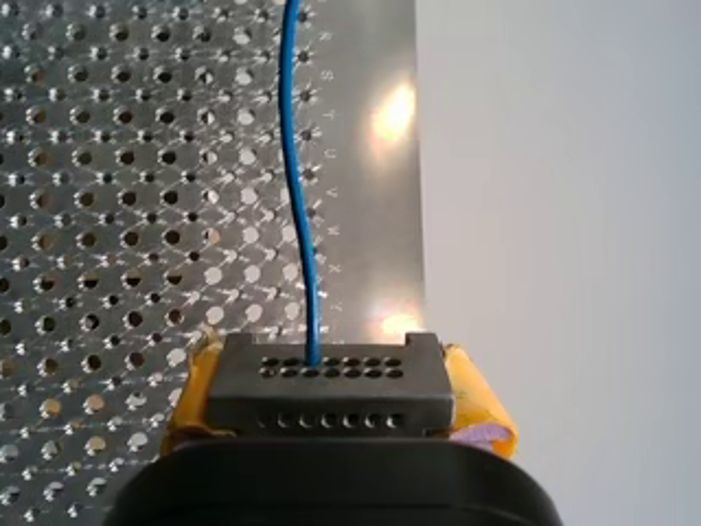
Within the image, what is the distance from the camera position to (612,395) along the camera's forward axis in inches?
15.64

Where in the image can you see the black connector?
(329,384)

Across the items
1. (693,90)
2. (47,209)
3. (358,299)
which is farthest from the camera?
(693,90)

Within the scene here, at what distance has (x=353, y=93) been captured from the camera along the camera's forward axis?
349 millimetres

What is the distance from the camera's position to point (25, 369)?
309 millimetres

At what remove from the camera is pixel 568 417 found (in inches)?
15.37

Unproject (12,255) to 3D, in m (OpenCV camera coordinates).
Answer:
(-0.162, -0.004, 0.309)

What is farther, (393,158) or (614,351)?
(614,351)

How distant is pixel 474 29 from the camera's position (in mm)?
375

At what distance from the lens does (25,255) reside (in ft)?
1.02

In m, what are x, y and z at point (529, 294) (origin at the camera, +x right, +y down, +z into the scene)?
(0.102, 0.018, 0.384)

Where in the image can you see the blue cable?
(296,165)

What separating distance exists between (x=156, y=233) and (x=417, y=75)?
0.527ft

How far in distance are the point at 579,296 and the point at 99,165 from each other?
274mm

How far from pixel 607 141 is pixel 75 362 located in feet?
1.04

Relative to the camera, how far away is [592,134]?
393 mm

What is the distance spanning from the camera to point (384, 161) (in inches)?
13.84

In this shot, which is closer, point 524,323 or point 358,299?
point 358,299

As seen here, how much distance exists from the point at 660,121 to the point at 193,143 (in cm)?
27.4
